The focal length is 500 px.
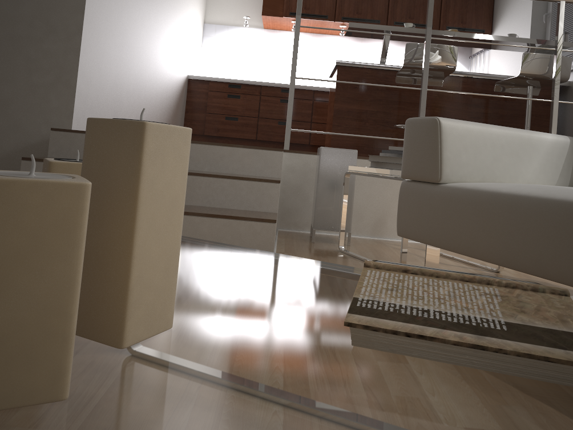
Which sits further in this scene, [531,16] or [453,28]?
[453,28]

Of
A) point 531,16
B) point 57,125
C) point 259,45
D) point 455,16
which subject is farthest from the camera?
point 259,45

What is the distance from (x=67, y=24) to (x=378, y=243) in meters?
2.12

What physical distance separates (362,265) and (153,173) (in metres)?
1.75

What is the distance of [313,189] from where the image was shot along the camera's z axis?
9.27 feet

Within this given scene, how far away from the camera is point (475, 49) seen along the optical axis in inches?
240

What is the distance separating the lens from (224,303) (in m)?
0.56

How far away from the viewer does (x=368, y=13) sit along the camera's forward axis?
5556mm

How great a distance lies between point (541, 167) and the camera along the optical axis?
1.66 m

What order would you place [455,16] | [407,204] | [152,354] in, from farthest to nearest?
[455,16] > [407,204] > [152,354]

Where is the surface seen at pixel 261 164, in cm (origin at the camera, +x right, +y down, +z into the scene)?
(-13, -26, 256)

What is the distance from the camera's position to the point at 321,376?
1.33 feet

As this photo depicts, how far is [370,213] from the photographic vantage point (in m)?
2.84

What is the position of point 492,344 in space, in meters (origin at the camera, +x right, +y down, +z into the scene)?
(0.16, 0.10, 0.41)

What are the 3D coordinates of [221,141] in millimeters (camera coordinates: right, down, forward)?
(-754, -846, 5761)

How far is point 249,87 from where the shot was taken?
5.66 metres

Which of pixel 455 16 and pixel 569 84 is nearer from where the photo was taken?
pixel 569 84

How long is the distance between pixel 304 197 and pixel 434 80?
169 centimetres

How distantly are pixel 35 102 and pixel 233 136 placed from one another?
308 centimetres

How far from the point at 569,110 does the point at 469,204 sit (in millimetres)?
3305

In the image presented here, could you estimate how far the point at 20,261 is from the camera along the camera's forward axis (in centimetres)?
31

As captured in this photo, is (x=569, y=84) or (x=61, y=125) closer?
(x=61, y=125)

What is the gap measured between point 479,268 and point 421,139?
3.14ft
